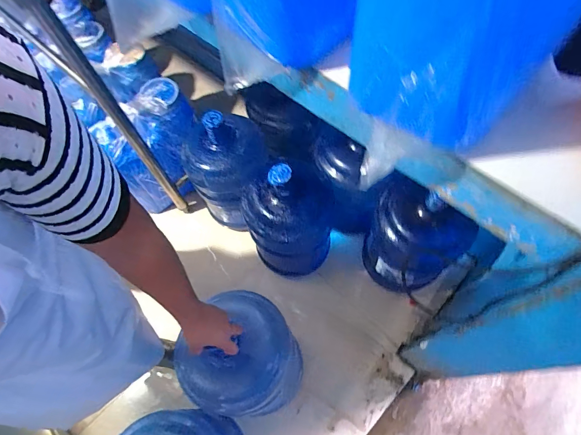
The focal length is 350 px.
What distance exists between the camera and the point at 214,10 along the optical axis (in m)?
0.498

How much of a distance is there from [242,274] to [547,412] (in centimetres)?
106.9

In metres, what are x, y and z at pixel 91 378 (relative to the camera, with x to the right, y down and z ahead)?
(-0.431, 0.348, 0.762)

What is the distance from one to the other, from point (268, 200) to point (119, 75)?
705 mm

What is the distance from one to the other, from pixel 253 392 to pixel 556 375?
100.9cm

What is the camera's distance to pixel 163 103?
1.078m

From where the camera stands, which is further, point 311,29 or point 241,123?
point 241,123

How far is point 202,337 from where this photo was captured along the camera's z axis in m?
0.618

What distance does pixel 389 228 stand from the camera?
3.055 ft

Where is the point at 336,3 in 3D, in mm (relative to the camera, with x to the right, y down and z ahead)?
(55, -259, 427)

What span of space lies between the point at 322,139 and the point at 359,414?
82.5cm

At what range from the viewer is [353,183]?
38.70 inches

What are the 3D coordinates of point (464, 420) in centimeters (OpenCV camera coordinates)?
(52.3, 61.0, 106.1)

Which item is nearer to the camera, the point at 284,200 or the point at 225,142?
the point at 284,200

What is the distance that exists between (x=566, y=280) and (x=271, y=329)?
1.900 feet

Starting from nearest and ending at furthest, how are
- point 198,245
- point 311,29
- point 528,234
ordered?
1. point 528,234
2. point 311,29
3. point 198,245

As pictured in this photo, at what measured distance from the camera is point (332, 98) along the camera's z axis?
0.509 metres

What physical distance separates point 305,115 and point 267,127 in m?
0.132

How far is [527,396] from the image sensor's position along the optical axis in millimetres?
1093

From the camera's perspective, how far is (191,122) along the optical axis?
113.3 centimetres

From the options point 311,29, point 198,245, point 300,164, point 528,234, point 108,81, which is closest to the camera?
point 528,234

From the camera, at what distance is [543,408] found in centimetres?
107.2

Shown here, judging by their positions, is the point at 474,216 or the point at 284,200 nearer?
the point at 474,216
